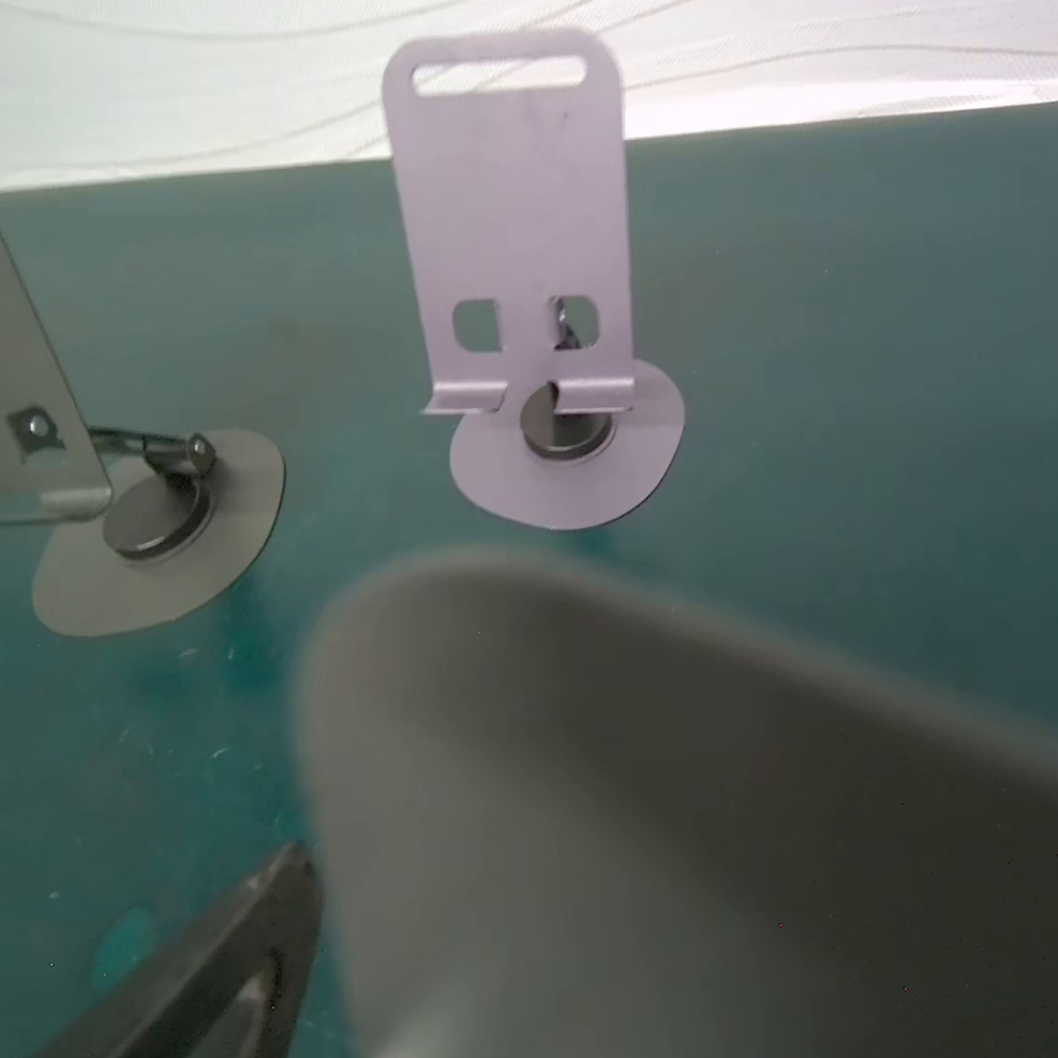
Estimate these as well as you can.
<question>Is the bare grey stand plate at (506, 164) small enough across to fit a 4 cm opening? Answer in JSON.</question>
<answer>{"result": false}</answer>
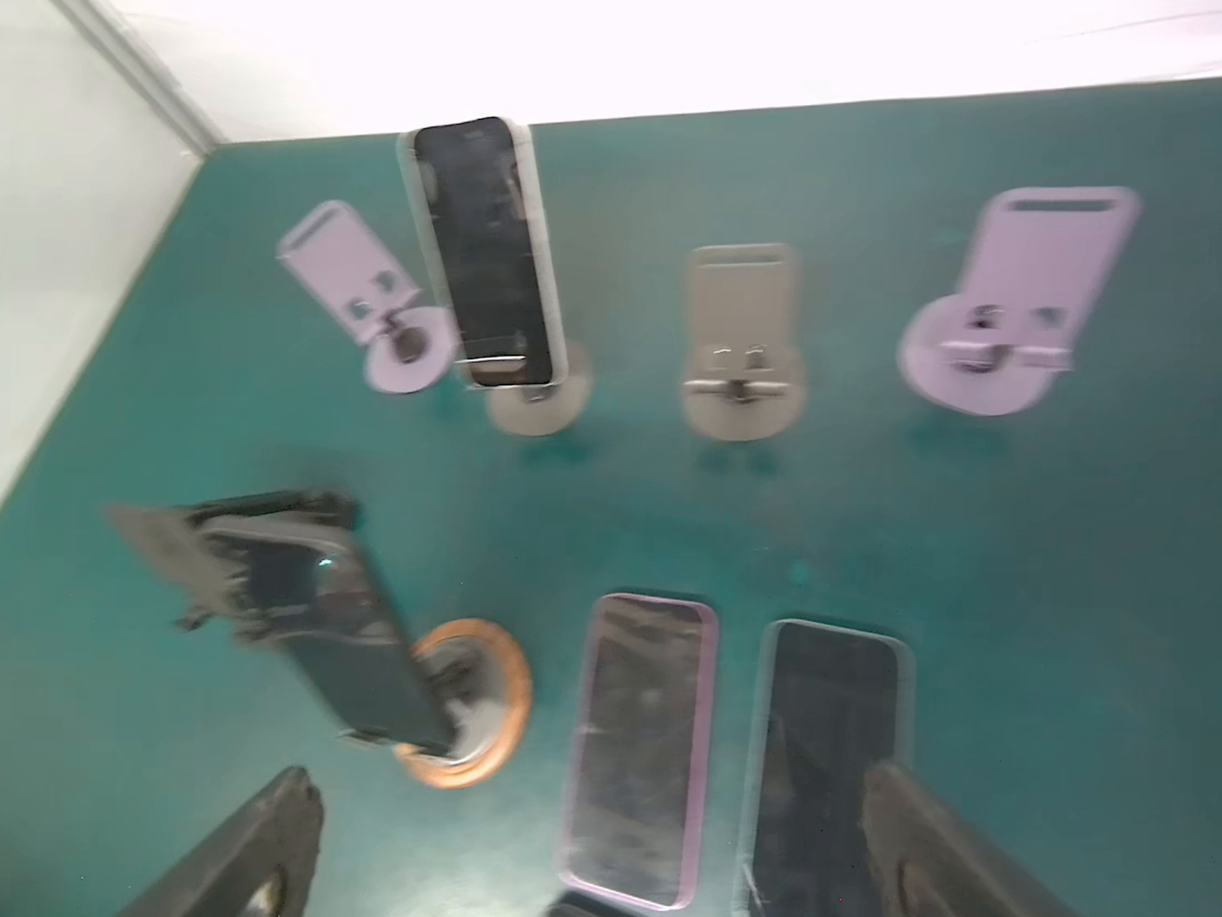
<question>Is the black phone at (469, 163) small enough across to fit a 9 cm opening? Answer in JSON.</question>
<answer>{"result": true}</answer>
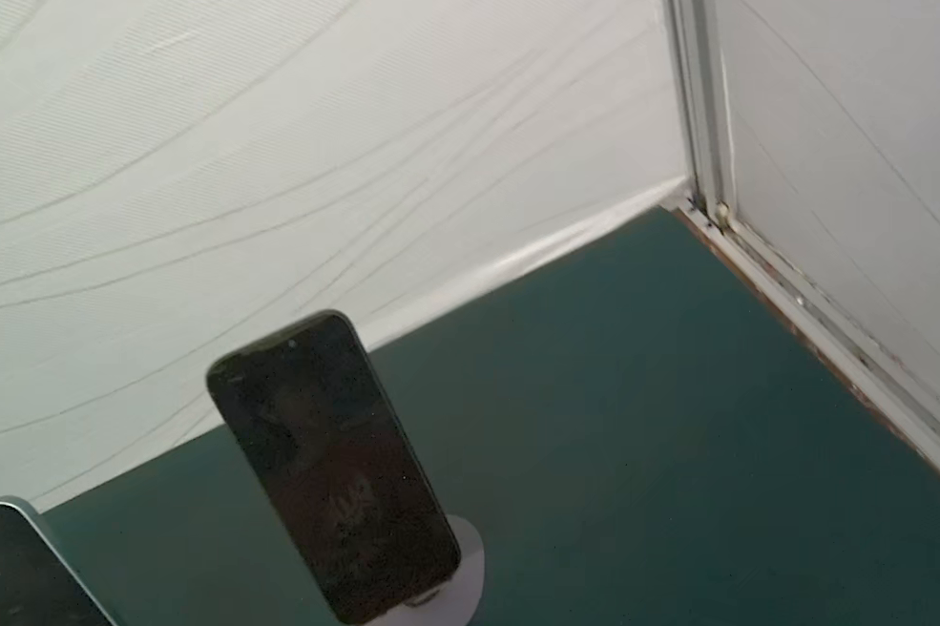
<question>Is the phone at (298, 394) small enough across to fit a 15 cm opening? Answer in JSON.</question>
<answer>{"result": true}</answer>
